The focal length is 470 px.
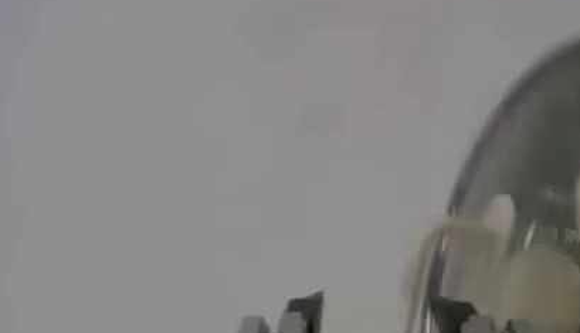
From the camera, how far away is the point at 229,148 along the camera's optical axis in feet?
1.79

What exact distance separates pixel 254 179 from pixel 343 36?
20.0cm

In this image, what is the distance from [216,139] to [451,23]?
319 millimetres

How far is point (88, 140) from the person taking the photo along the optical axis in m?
0.54

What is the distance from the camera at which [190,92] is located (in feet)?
1.80

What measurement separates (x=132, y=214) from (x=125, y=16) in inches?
8.63

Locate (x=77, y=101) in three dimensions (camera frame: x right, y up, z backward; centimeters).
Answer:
(-22.8, 6.9, -54.6)

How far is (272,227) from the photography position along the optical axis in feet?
1.77

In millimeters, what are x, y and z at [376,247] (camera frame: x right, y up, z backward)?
(103, -96, -540)

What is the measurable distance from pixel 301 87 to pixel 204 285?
251mm

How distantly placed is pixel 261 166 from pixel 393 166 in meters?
0.15

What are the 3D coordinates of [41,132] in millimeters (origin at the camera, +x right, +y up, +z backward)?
(-263, 35, -543)

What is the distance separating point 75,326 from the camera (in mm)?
528

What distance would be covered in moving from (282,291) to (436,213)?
0.668 ft

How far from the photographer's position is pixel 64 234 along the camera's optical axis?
21.09 inches

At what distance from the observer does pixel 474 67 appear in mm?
564

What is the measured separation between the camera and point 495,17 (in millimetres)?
571

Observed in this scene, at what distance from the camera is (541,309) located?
0.895 feet
